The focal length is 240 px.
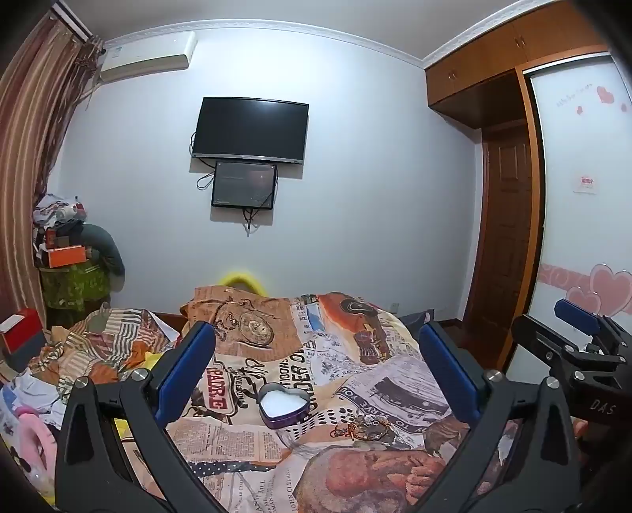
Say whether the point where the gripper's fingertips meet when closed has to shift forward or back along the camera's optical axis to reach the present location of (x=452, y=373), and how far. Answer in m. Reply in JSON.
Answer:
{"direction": "back", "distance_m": 0.054}

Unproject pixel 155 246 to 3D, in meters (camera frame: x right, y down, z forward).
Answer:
(-1.102, -0.056, 1.393)

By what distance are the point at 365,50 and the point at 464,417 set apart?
2313 millimetres

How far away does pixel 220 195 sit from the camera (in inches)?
54.86

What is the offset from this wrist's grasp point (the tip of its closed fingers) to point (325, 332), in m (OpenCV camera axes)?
(0.031, 0.243, 0.702)

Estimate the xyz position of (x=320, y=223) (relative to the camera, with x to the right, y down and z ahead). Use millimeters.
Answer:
(27, -207, 1651)

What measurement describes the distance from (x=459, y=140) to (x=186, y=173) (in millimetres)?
2331

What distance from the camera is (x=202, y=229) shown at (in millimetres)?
1466

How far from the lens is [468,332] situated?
6.370 feet

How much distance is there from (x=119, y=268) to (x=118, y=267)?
0.015 meters

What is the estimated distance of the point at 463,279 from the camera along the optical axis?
2.089 meters

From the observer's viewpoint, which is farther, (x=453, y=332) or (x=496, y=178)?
(x=453, y=332)

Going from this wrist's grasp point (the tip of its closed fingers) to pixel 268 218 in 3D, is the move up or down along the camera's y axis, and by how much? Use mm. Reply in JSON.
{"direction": "up", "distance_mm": 268}

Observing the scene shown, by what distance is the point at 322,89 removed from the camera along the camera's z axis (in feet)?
4.863

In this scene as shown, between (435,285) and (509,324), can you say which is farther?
(435,285)

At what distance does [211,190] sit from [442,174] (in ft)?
6.066

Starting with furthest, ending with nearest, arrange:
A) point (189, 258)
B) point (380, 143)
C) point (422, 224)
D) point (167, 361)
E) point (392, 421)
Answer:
point (422, 224) → point (380, 143) → point (189, 258) → point (392, 421) → point (167, 361)

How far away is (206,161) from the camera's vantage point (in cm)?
139.6

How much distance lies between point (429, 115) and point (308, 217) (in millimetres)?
1435

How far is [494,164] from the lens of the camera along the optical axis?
170.0cm

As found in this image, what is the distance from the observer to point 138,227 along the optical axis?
52.61 inches

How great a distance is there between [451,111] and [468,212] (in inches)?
38.19

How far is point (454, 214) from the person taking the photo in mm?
1930

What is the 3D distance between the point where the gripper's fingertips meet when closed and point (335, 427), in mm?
311

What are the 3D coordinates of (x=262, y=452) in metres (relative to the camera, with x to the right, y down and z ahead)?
(-0.085, 0.312, 0.280)

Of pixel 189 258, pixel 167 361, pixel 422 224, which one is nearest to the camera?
pixel 167 361

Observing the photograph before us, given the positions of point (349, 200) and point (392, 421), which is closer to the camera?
point (392, 421)
